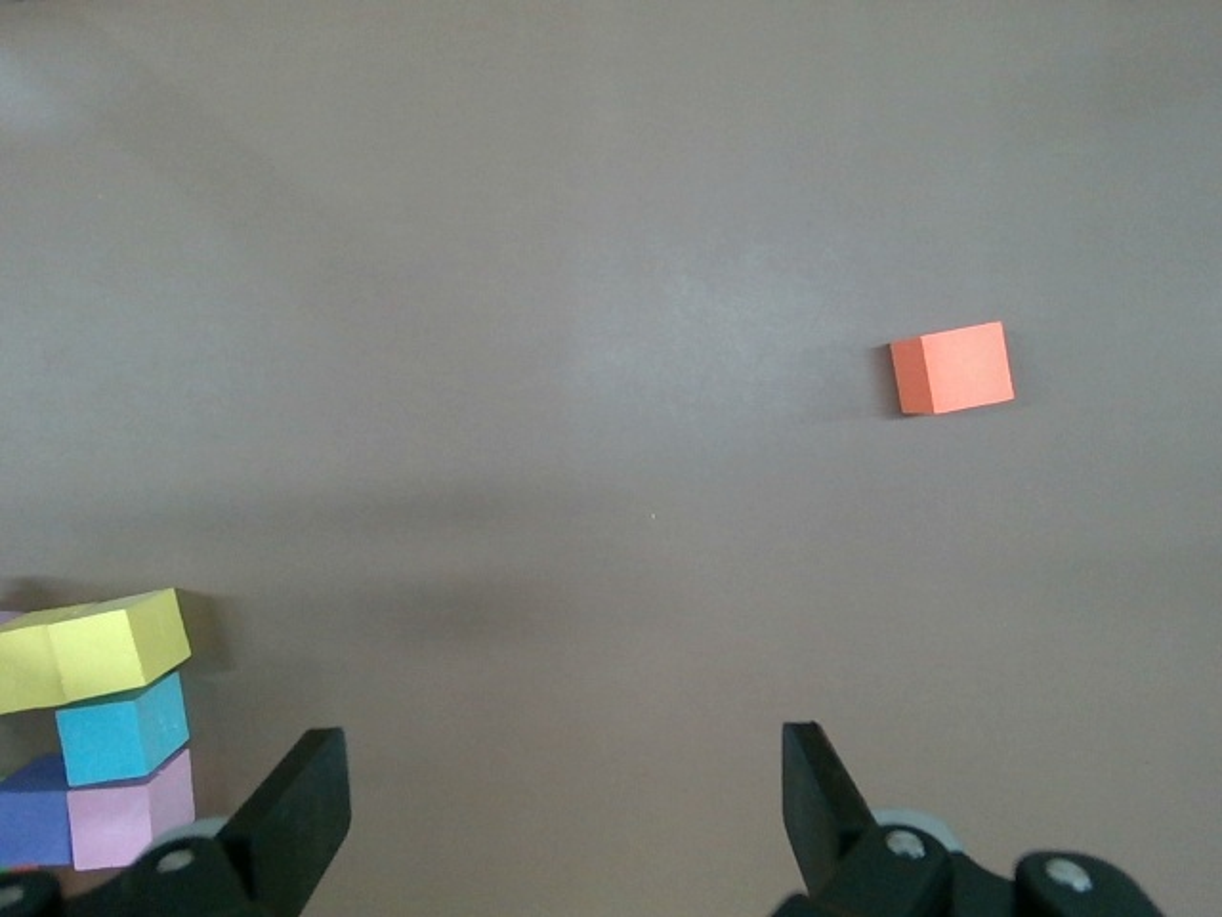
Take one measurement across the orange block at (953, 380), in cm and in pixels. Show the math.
Actual size ≈ 5.9 cm
Edge pixels: (945, 331), (959, 409)
Size in the image = √((959 - 945)² + (409 - 331)²) = 79 px
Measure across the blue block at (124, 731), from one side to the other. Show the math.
Actual size ≈ 6.4 cm
Edge pixels: (113, 695), (139, 777)
Size in the image = √((139 - 113)² + (777 - 695)²) = 86 px
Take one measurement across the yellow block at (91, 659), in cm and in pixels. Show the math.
Actual size ≈ 6.8 cm
Edge pixels: (82, 606), (98, 696)
Size in the image = √((98 - 82)² + (696 - 606)²) = 91 px
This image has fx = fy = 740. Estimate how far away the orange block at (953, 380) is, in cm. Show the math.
Depth = focal length · actual size / size in the image = 740 · 5.9 / 79 = 55.3 cm
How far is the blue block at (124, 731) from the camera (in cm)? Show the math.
Depth = focal length · actual size / size in the image = 740 · 6.4 / 86 = 55.1 cm
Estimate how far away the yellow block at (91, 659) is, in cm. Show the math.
Depth = focal length · actual size / size in the image = 740 · 6.8 / 91 = 55.3 cm
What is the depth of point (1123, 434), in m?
0.604
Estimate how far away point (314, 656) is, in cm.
60.6
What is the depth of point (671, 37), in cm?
57.5
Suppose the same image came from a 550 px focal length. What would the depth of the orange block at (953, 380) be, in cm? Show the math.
Depth = focal length · actual size / size in the image = 550 · 5.9 / 79 = 41.1 cm
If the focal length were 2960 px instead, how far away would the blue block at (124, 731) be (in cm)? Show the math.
Depth = focal length · actual size / size in the image = 2960 · 6.4 / 86 = 220.3 cm
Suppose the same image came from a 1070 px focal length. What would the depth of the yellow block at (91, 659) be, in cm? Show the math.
Depth = focal length · actual size / size in the image = 1070 · 6.8 / 91 = 80.0 cm
